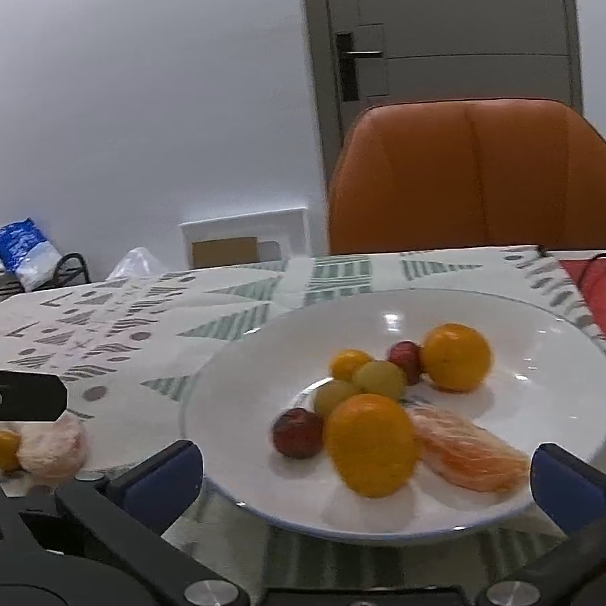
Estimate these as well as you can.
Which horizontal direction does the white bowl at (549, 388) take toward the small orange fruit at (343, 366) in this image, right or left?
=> Left.
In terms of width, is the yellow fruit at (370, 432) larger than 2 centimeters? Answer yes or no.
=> Yes.
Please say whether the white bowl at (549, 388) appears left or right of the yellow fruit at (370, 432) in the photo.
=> Right.
